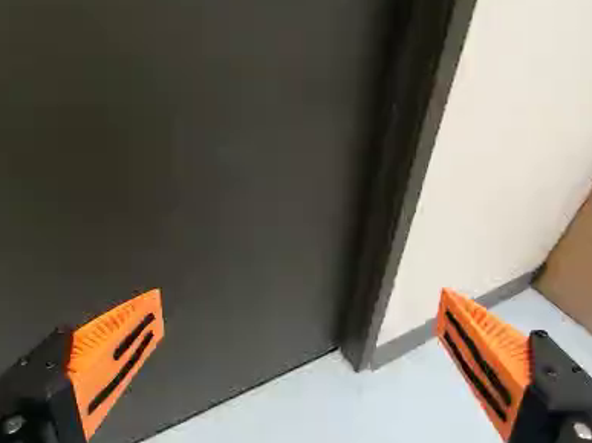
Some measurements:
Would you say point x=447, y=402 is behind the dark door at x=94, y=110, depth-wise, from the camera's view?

Yes

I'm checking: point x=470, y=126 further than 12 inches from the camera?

Yes

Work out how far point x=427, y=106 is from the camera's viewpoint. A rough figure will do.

Roughly 0.51 meters.

